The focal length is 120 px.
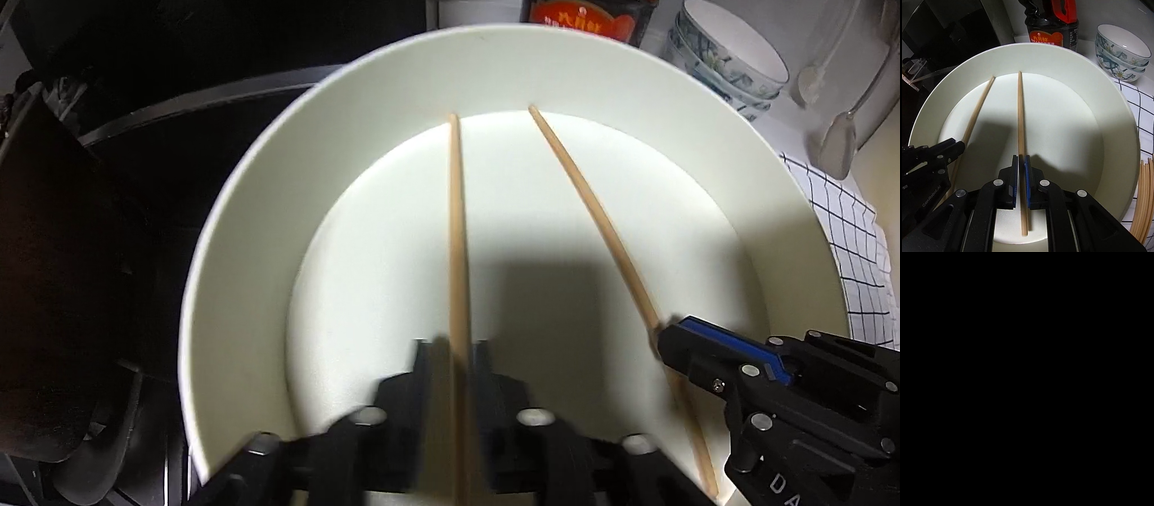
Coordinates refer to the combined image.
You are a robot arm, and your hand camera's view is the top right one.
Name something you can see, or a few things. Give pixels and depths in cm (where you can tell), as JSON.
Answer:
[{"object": "dark sauce bottle", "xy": [1053, 33], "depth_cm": 14.7}, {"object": "large white bowl", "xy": [1117, 108], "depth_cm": 9.4}, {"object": "checked cloth", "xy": [1152, 120]}]

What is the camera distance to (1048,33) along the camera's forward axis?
149 mm

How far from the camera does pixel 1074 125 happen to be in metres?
0.14

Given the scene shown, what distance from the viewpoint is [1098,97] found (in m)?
0.12

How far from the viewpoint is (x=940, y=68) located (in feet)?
1.14

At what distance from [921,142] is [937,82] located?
31.6 cm

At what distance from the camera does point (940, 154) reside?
103 millimetres

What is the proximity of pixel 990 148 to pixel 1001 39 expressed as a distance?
0.800ft

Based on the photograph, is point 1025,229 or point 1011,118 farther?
point 1011,118

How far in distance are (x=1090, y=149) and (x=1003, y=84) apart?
6.52 inches

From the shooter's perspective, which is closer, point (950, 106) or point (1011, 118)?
point (1011, 118)

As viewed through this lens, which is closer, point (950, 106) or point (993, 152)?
point (993, 152)

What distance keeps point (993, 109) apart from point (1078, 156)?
13.5 centimetres

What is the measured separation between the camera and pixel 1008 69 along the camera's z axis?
7.51 inches

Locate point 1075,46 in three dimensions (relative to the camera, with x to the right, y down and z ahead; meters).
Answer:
(0.091, -0.150, 0.177)

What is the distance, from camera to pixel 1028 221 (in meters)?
0.10

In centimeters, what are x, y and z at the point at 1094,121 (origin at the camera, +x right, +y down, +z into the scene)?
(8.6, -0.7, 13.9)

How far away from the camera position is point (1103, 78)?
10.1 cm
